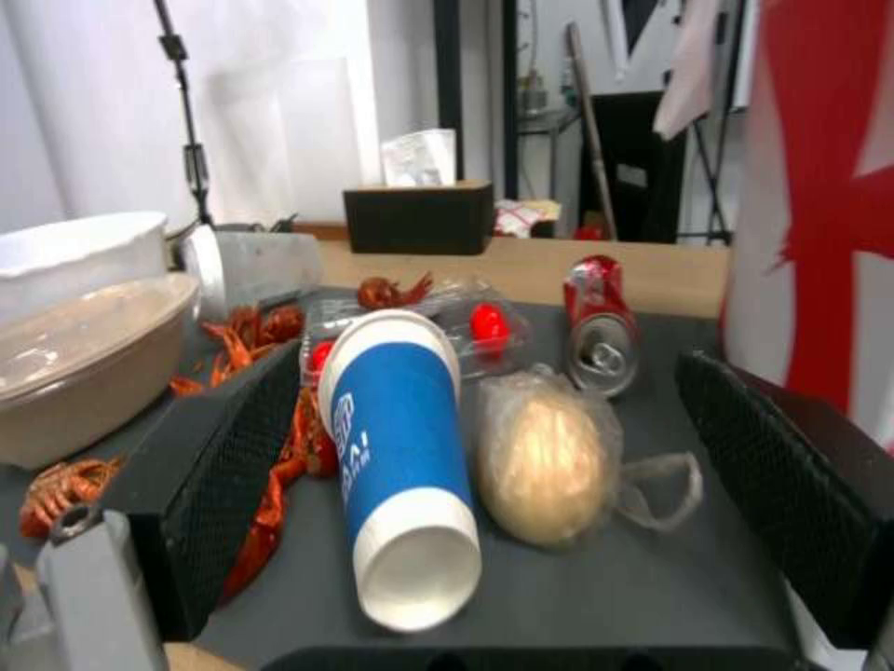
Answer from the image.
The blue cup at 400,448 is at a depth of 21.8 centimeters.
For the blue cup at 400,448, the width is 6.4 centimeters.
The depth of the wad at 546,459 is 24.3 centimeters.
